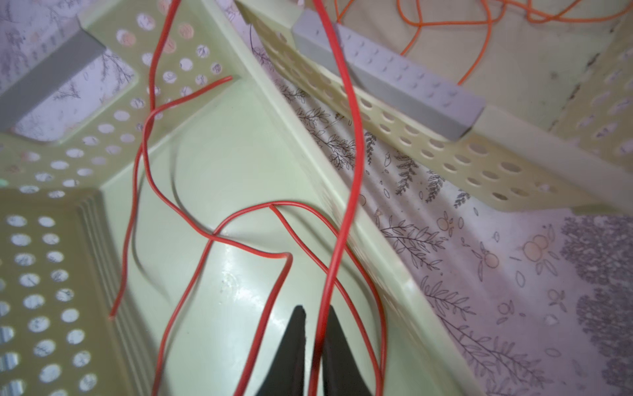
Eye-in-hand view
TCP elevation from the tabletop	6.1 cm
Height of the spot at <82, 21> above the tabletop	8.3 cm
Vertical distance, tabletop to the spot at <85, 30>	8.1 cm
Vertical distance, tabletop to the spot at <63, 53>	8.0 cm
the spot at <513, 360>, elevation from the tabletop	0.0 cm
